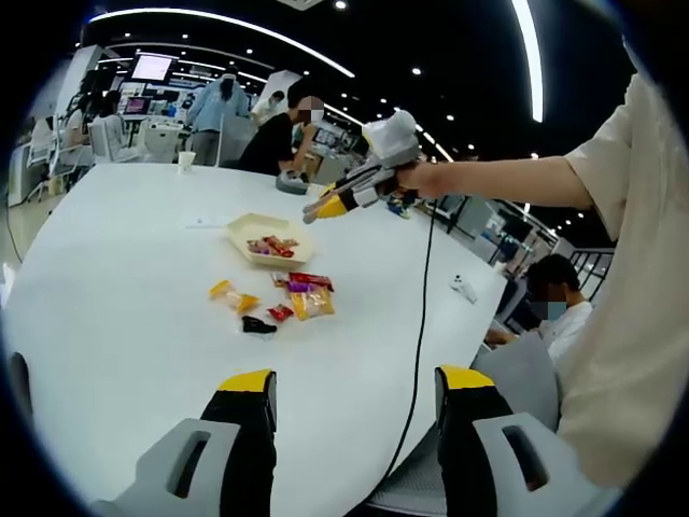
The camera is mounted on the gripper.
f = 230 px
Compare the depth of pixel (271, 88) and the cream hexagonal container @ (239, 225); which is closer to the camera?

The cream hexagonal container @ (239, 225).

need distance pixel (291, 215) to the paper cup @ (185, 162)

approx 19.7 in

Report the depth value at pixel (327, 439).

It's 7.9 in away.

At what distance from the camera does the paper cup @ (185, 162) appear?

Somewhere near 25.0 in.

farther from camera: pixel (291, 215) or pixel (319, 168)?

Pixel (319, 168) is farther.

What's the distance to pixel (520, 254) from the camera position?

It's 154.9 in away.

Say the depth of pixel (305, 436).

Depth: 7.7 in.

What distance separates pixel (315, 354) from the camera?

Close to 12.0 in.

